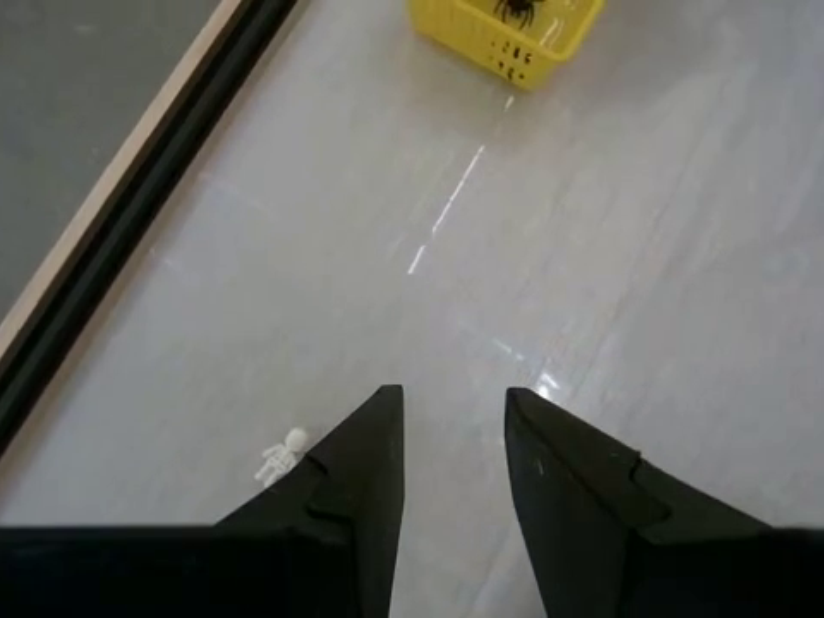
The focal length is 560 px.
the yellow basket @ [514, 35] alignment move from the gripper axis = 1.9 in to the right / 3.8 in up
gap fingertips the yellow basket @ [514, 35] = 10.2 in
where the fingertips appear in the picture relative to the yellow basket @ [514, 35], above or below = below
